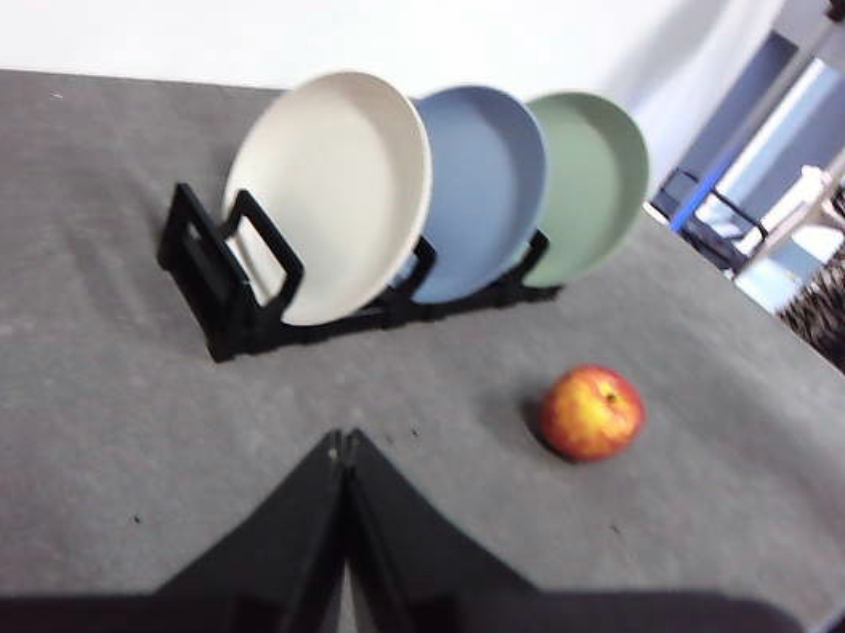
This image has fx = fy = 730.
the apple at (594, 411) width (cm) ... 8
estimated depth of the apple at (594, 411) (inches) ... 22
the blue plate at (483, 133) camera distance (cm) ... 65
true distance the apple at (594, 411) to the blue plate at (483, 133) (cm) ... 26
